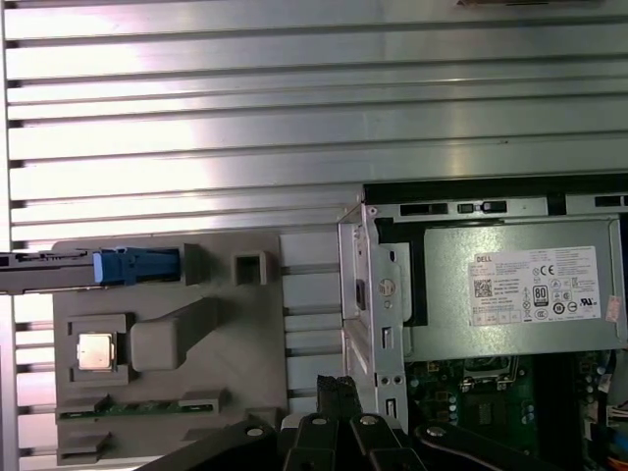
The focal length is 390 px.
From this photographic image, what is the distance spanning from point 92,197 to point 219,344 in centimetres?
19.0

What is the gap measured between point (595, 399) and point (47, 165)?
565 millimetres

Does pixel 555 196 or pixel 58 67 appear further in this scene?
pixel 58 67

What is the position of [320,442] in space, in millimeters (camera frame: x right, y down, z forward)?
(2, 52, 99)

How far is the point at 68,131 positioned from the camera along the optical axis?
14.89 inches

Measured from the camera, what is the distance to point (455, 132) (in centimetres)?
38.7

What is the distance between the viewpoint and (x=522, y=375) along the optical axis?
14.27 inches

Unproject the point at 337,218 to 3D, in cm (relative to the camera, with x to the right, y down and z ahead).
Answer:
(2.2, -2.1, 37.0)

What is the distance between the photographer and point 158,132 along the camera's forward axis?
0.380 meters

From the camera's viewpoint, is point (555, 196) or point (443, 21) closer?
point (555, 196)

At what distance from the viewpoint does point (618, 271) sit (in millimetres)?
225

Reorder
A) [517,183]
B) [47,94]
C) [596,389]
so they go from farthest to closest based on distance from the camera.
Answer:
[47,94] > [596,389] > [517,183]

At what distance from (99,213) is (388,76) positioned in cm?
31.6

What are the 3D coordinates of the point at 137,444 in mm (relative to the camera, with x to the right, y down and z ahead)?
(-166, 193, 362)

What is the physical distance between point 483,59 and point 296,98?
0.635 feet

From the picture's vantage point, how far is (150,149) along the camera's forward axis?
37.9cm

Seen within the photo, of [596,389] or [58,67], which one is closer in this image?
[596,389]

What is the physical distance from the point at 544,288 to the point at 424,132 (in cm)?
21.3

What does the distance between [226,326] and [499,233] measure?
256mm

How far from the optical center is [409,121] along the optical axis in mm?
386

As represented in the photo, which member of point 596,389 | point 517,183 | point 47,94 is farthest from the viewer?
point 47,94

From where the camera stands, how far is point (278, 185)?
1.251ft

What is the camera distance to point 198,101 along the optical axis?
1.253ft
